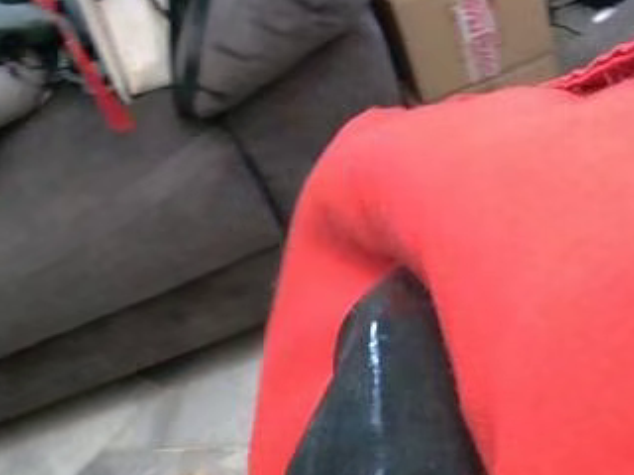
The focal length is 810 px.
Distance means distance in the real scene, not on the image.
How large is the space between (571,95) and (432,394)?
30 mm

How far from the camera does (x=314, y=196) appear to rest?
0.371 feet

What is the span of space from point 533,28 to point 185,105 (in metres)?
0.536

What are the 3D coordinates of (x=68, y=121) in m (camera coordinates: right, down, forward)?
(-0.339, -0.155, 1.155)

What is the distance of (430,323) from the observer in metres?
0.067

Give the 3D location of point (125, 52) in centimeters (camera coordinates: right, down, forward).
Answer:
(-25.5, -24.5, 113.6)

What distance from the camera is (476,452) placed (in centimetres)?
6.0

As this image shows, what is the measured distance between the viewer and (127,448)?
4.036ft

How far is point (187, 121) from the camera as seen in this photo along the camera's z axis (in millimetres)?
1060

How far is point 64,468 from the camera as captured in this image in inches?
49.36

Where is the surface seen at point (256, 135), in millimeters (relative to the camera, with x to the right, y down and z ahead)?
(-76, -127, 1052)

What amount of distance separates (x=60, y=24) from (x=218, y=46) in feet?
0.573

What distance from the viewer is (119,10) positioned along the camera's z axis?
110.8cm

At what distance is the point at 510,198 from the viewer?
64mm

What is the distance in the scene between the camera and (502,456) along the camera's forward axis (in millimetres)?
58
